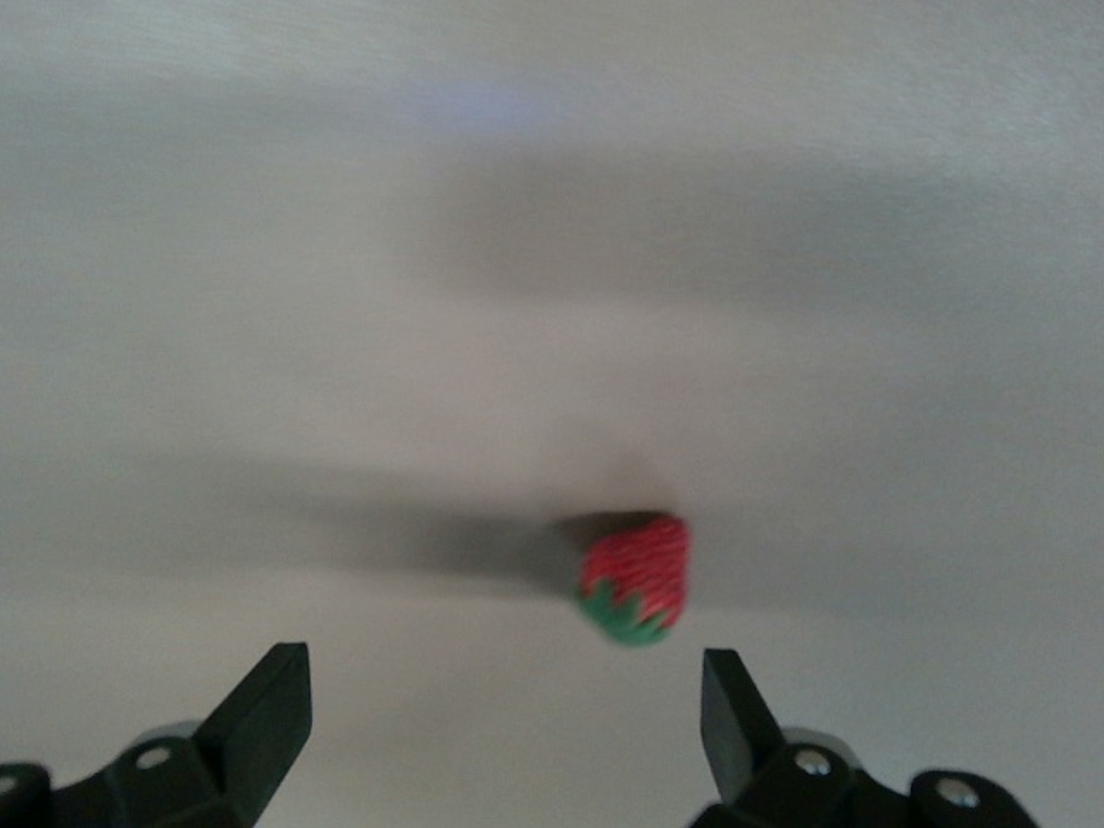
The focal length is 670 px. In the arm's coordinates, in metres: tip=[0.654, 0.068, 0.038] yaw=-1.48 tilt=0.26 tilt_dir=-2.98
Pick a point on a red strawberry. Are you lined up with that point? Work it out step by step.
Red strawberry: pixel (633, 570)
Spot straight below the gripper: (516, 555)
Error right in the picture ≈ 0.034 m
Error up in the picture ≈ 0.006 m (measured in the arm's xy plane; from this camera angle, the point appears below the landing spot)
Picture right, in the arm's axes = (cos(yaw), sin(yaw)) = (cos(-1.48), sin(-1.48)) = (0.091, -0.996)
Picture up, in the arm's axes = (-sin(yaw), cos(yaw)) = (0.996, 0.091)
Move = error right · picture right + error up · picture up = 0.034 · (0.091, -0.996) + 0.006 · (0.996, 0.091) = (0.009, -0.033) m
Target = tip + move = (0.654, 0.068) + (0.009, -0.033) = (0.663, 0.035) m
Distance to move = √(0.009² + (-0.033)²) = 0.034 m
Lined up (within 0.02 m)? 0.034 ≥ 0.02, so no
